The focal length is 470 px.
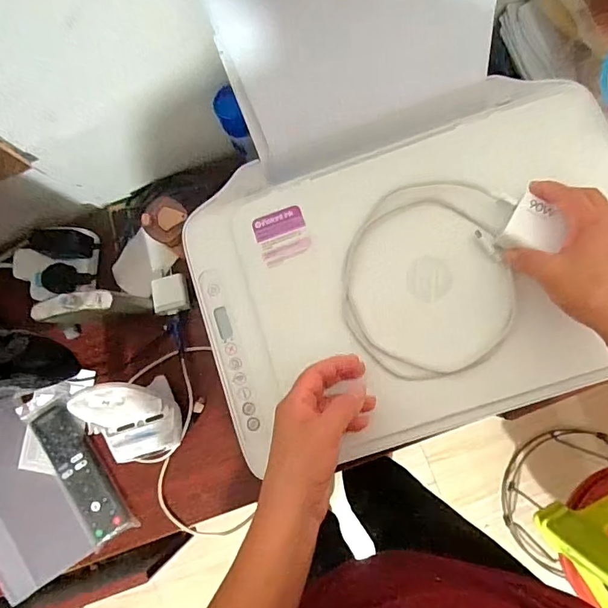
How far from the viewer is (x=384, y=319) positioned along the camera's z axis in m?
0.44

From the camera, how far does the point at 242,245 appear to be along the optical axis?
1.513ft

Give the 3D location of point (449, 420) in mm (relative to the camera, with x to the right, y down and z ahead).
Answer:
(132, 106, 432)

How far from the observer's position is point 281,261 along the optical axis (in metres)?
0.46

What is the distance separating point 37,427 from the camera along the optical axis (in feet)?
1.95

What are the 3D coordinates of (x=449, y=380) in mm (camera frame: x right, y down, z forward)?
(133, 69, 432)

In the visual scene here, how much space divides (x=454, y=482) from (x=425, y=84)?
3.545 feet

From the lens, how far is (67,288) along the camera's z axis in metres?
0.60

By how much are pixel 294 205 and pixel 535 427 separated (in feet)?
3.49

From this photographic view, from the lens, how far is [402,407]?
436 mm

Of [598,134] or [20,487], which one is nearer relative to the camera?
[598,134]

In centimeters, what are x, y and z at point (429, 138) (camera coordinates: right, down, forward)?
(12.4, -16.4, 46.9)

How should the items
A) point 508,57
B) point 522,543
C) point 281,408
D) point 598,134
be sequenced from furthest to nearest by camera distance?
point 522,543
point 508,57
point 598,134
point 281,408

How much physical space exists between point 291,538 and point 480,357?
0.748 feet

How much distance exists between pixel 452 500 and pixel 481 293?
98.4 centimetres

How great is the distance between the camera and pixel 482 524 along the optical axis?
1.22m

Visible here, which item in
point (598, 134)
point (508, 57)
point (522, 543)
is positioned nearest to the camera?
point (598, 134)

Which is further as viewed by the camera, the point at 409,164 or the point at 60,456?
the point at 60,456

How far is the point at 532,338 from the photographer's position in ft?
1.35

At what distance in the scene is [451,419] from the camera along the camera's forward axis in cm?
43.2

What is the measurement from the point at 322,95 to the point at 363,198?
0.336 feet

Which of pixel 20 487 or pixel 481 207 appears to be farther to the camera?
pixel 20 487

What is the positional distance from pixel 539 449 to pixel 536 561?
26.4 centimetres
